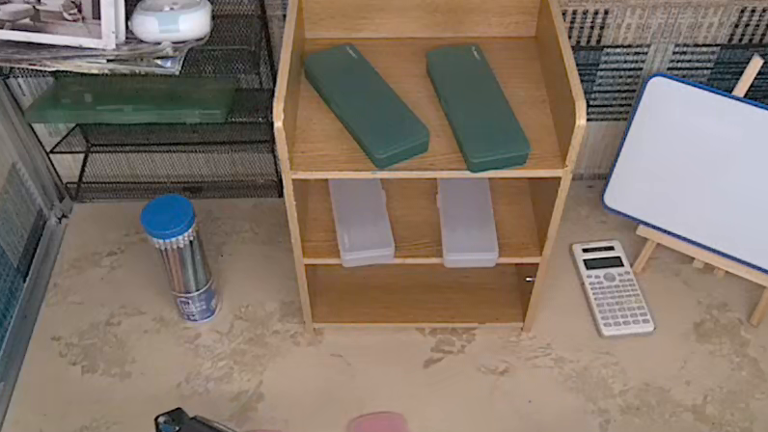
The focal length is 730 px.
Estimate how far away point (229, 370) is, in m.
1.019
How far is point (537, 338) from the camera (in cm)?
104.7
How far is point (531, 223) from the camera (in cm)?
95.3
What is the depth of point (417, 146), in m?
0.807
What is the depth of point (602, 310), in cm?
106.0
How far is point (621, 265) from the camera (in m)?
1.117
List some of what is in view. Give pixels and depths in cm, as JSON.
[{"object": "white pencil case", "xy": [363, 224], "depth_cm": 93.3}, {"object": "white calculator", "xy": [613, 291], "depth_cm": 107.6}, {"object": "wooden three-tier shelf", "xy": [414, 130], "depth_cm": 81.6}]
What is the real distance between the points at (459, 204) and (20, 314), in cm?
71.1
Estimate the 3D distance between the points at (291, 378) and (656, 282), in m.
0.564
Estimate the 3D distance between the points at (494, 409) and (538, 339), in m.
0.130
